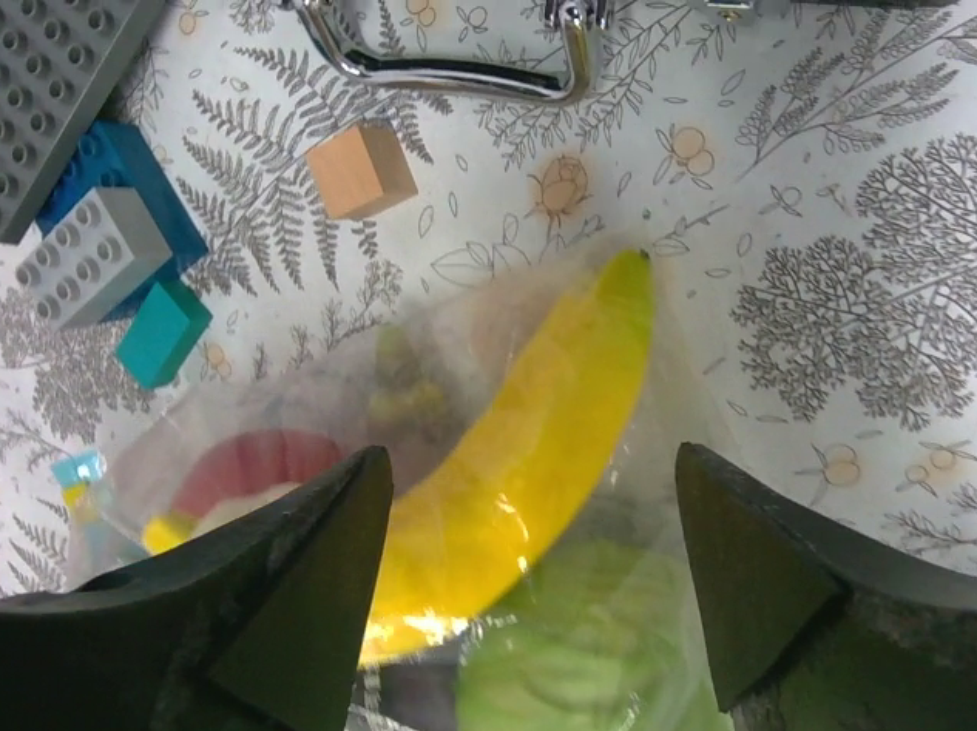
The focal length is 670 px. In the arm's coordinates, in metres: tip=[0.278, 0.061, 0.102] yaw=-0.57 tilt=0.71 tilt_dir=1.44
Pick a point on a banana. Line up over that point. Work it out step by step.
Banana: at (482, 517)
Going straight down, the gripper lands at: (581, 412)
Error right in the image ≈ -0.022 m
Error up in the image ≈ -0.026 m
Image right, in the arm's axes = (cos(yaw), sin(yaw)) = (cos(-0.57), sin(-0.57)) = (0.842, -0.540)
Image up, in the arm's axes = (-sin(yaw), cos(yaw)) = (0.540, 0.842)
Move = error right · image right + error up · image up = -0.022 · (0.842, -0.540) + (-0.026) · (0.540, 0.842) = (-0.033, -0.010) m
Target = tip + move = (0.278, 0.061) + (-0.033, -0.010) = (0.245, 0.051) m
Length of the move = √((-0.033)² + (-0.010)²) = 0.034 m
Lined up already (within 0.02 m)? 0.034 ≥ 0.02, so no
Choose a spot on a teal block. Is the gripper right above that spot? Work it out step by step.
Teal block: at (172, 320)
Going straight down, the gripper lands at: (581, 412)
Error right in the image ≈ -0.203 m
Error up in the image ≈ 0.009 m
Image right, in the arm's axes = (cos(yaw), sin(yaw)) = (cos(-0.57), sin(-0.57)) = (0.842, -0.540)
Image up, in the arm's axes = (-sin(yaw), cos(yaw)) = (0.540, 0.842)
Move = error right · image right + error up · image up = -0.203 · (0.842, -0.540) + 0.009 · (0.540, 0.842) = (-0.166, 0.117) m
Target = tip + move = (0.278, 0.061) + (-0.166, 0.117) = (0.112, 0.178) m
Length of the move = √((-0.166)² + 0.117²) = 0.203 m
Lined up (within 0.02 m)? 0.203 ≥ 0.02, so no
